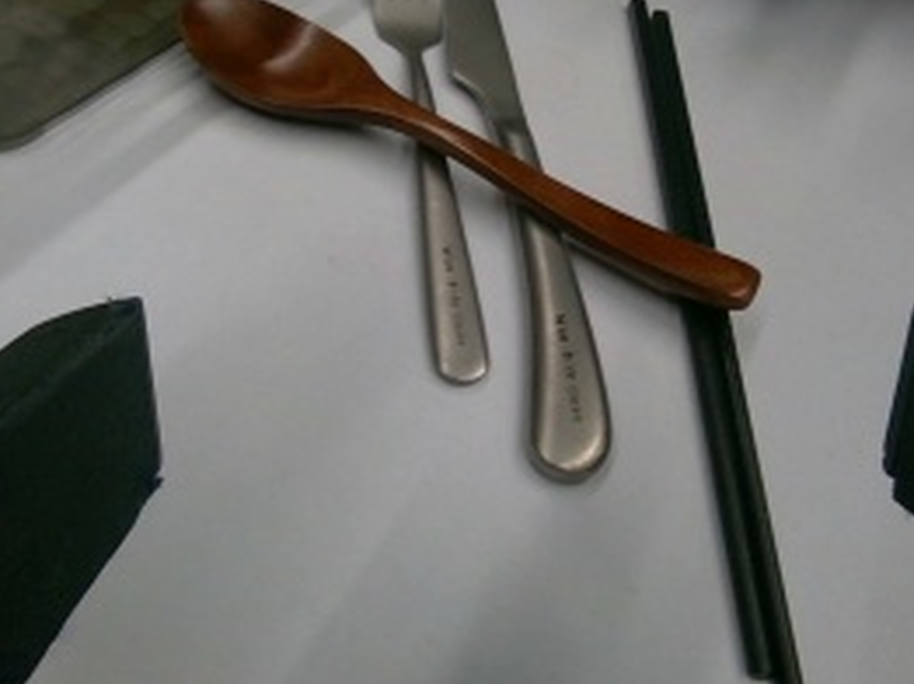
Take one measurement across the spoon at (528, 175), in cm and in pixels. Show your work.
True size ~ 17.9 cm
Edges: (182, 18), (760, 281)
Size in pixels = sqrt((760 - 182)**2 + (281 - 18)**2) = 635 px
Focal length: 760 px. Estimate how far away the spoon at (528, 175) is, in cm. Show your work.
Depth = focal length * true size / size in pixels = 760 * 17.9 / 635 = 21.4 cm
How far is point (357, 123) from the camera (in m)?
0.23
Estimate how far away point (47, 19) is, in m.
0.19
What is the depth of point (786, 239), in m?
0.22
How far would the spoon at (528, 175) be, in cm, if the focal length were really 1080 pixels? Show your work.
Depth = focal length * true size / size in pixels = 1080 * 17.9 / 635 = 30.4 cm
